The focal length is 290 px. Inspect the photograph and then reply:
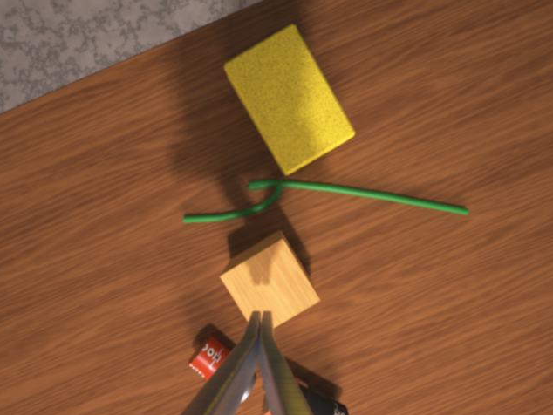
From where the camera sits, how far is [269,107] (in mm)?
208

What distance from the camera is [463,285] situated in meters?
0.246

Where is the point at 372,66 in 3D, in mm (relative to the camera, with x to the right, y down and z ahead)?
(78, -115, 236)

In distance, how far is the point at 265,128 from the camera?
209 millimetres

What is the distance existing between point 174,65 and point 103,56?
816mm

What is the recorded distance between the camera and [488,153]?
24.1cm

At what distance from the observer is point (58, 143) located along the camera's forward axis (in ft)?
0.769

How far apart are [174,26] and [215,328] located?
0.907 m

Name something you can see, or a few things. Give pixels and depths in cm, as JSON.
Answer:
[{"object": "battery", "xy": [212, 360], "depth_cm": 22.0}, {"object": "cube", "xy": [269, 280], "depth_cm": 19.3}, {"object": "sponge", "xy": [289, 99], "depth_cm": 20.8}]

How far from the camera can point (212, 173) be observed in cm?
23.8

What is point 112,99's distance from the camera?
23.3 cm

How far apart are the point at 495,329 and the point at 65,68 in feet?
3.691

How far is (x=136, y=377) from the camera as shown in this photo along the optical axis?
24.5cm

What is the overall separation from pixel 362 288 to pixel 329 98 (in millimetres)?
154

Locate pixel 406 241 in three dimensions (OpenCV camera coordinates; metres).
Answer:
(0.110, 0.029, 0.244)
